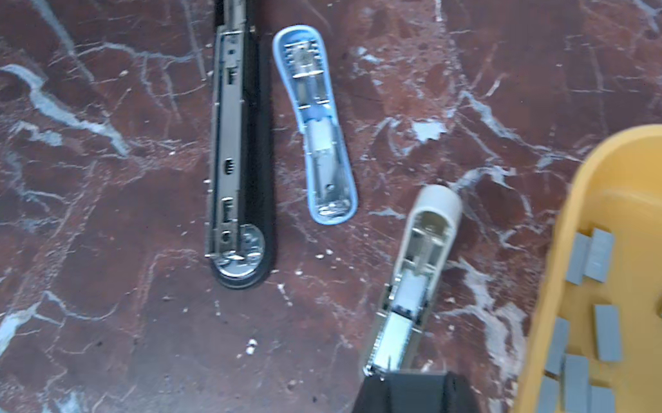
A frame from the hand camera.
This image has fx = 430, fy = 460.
less depth (the spot at pixel x=208, y=110 vs the spot at pixel x=306, y=366):
the spot at pixel x=306, y=366
depth at the spot at pixel x=646, y=274:
229 mm
line length the spot at pixel x=606, y=185 to the spot at pixel x=646, y=274:
52 mm
camera-to-spot at pixel x=619, y=121 distance:
251 mm
